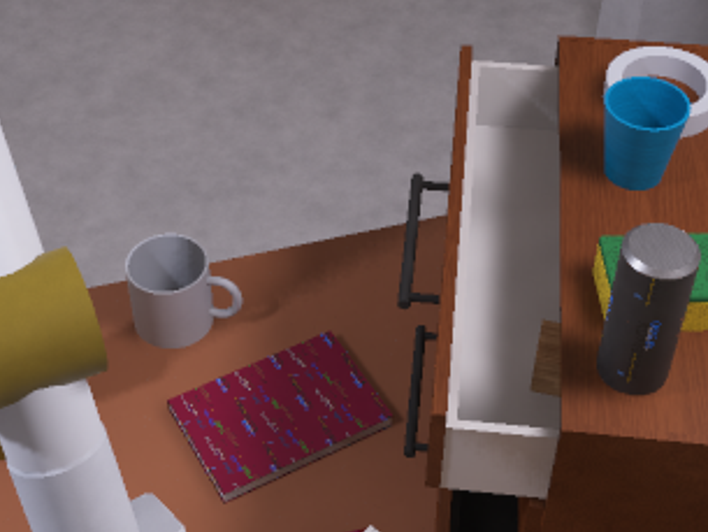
Tell me the distance from the viewpoint to the mug near (175, 310). Tell me briefly.
=> About 1.39 metres from the camera.
The can near (646, 307) — depth? Tell me briefly.
=> Roughly 0.91 metres.
From where this photo was taken, how far away is the book near (279, 414)? Tell me briefly.
=> Maybe 1.35 metres.
Please tell me whether point (152, 193) or point (446, 530) is farther from the camera. Answer in a sentence.
=> Point (152, 193) is the more distant one.
camera to point (263, 477) distance pls
Tell me briefly.
=> Estimated at 1.30 metres.
distance camera point (428, 509)
Tell me briefly.
=> Approximately 1.29 metres.
Find the distance between point (261, 372) and the camera. Tell me briefly.
=> Looks like 1.39 metres.
distance from the book near (279, 414) to the mug near (175, 310)? Tell me briefly.
=> approx 0.16 metres
